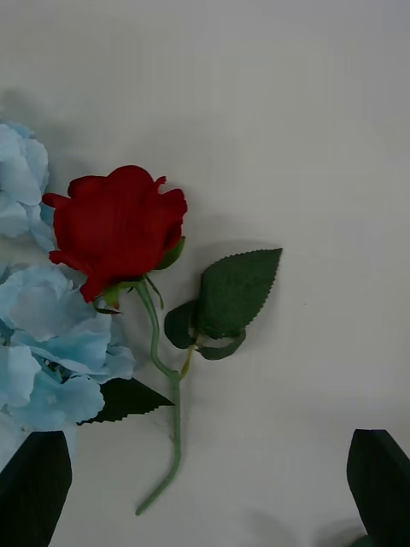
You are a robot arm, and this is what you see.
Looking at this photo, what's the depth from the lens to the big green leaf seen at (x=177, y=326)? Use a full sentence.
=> In this image, the depth of the big green leaf seen at (x=177, y=326) is roughly 239 millimetres.
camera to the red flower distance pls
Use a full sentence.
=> The image puts the red flower at a depth of 176 millimetres.
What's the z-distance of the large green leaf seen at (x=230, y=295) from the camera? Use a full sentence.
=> In camera coordinates, the large green leaf seen at (x=230, y=295) has a depth of 216 millimetres.
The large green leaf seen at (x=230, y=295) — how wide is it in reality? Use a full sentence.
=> The large green leaf seen at (x=230, y=295) is approximately 43 millimetres in width.
